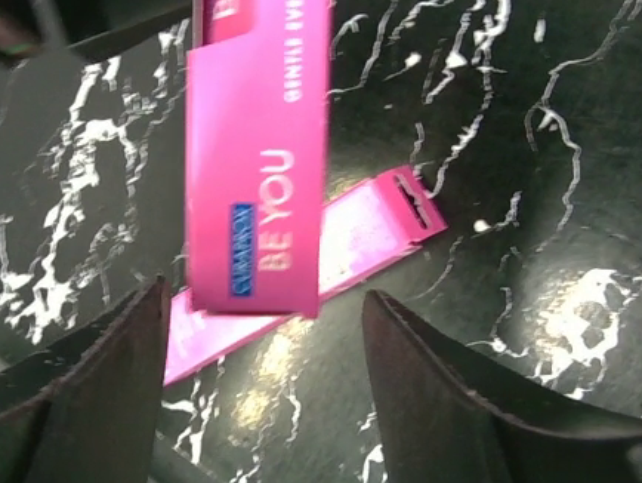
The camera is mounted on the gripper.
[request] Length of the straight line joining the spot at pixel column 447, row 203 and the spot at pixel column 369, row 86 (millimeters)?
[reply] 73 millimeters
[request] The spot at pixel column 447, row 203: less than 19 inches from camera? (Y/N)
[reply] Y
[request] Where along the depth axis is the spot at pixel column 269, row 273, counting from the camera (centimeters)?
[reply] 13.1 centimeters
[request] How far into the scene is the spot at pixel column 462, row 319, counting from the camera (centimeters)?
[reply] 29.3 centimeters
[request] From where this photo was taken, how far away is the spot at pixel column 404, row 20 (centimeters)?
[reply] 29.9 centimeters
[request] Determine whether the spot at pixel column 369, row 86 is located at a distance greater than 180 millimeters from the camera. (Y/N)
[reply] Y
